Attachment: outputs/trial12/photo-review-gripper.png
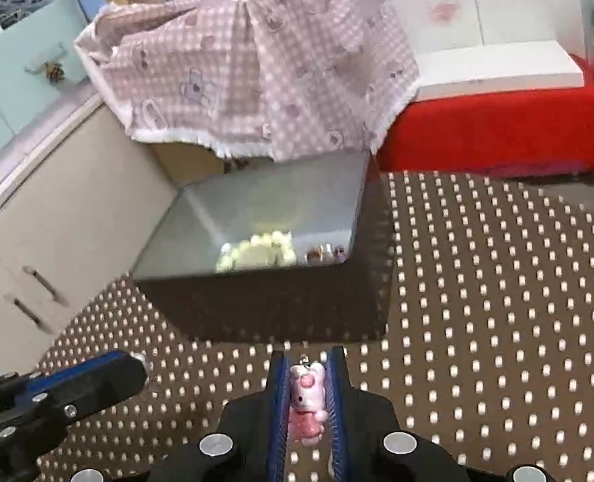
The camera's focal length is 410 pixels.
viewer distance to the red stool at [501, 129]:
1090 mm
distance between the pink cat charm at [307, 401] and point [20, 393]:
146 mm
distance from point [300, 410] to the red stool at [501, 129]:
1201 mm
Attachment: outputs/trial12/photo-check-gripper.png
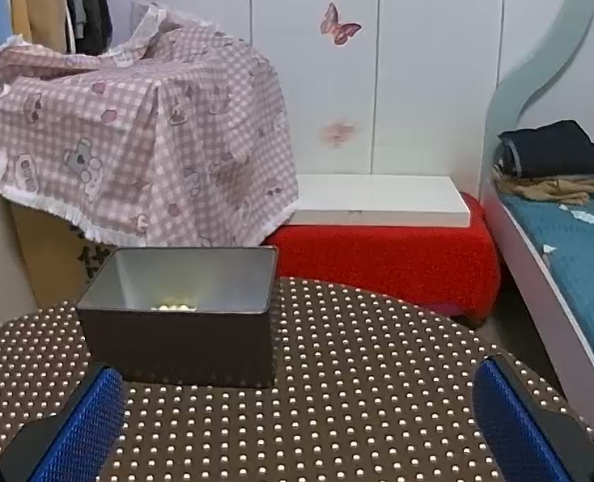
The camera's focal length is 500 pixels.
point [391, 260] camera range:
1421 mm
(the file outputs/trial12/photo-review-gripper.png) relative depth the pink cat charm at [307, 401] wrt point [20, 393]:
-38 mm
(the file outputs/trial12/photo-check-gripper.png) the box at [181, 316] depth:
331 mm
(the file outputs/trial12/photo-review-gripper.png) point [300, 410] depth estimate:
122 mm
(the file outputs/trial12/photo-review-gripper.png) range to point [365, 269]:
199 mm
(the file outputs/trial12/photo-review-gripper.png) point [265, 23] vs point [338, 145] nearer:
point [265, 23]
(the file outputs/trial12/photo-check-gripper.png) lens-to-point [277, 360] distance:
389 mm
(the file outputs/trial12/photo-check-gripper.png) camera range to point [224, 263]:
419 mm
